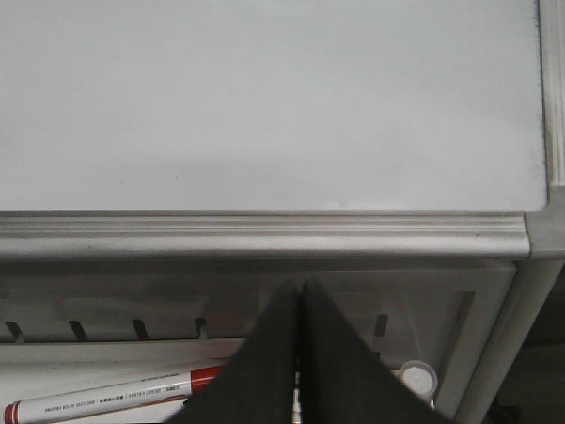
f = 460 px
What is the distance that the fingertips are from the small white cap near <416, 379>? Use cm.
13.4cm
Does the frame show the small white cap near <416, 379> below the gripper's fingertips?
yes
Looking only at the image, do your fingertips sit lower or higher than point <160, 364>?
higher
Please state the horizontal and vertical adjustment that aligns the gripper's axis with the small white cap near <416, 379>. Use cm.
5.5cm right; 9.4cm down
